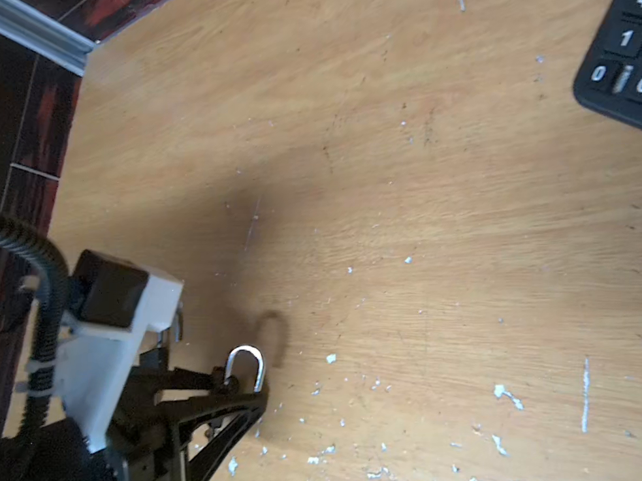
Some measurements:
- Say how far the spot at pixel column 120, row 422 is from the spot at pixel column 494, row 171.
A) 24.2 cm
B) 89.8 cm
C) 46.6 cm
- A) 24.2 cm
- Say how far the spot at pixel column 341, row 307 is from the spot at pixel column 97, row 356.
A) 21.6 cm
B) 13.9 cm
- B) 13.9 cm
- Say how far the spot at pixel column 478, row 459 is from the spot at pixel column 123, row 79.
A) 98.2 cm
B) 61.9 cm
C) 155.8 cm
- B) 61.9 cm
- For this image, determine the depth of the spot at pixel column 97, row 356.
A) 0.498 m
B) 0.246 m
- B) 0.246 m
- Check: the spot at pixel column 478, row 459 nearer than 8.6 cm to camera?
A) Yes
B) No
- B) No
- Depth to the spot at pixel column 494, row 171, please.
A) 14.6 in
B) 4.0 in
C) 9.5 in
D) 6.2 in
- C) 9.5 in
